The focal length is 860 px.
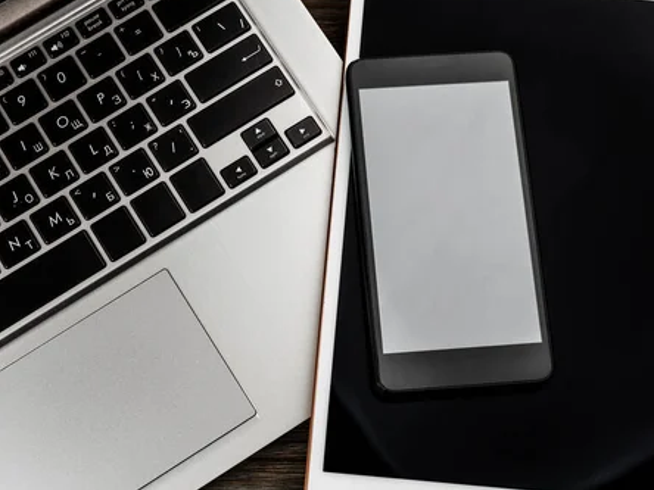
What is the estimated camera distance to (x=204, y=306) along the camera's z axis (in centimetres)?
45

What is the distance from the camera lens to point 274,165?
0.46 meters

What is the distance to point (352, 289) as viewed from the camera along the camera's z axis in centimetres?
46

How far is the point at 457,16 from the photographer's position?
50 centimetres

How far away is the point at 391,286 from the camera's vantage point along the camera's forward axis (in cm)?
46

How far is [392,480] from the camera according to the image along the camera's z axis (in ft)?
1.48

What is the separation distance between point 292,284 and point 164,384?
0.28ft

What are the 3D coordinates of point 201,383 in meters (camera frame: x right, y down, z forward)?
(-0.07, 0.07, 0.45)

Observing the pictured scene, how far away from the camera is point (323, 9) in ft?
1.69

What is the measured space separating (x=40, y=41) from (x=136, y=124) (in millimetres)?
71

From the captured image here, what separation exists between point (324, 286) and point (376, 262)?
31mm

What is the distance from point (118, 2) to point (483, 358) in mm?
276

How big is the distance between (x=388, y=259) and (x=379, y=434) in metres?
0.09

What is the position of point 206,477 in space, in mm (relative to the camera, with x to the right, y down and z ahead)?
(-63, 121, 446)

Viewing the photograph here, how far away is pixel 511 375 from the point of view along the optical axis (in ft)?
1.50

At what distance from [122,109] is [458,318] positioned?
21 cm

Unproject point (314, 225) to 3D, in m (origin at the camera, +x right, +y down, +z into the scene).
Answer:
(-0.01, -0.01, 0.47)

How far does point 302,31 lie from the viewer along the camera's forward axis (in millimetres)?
477
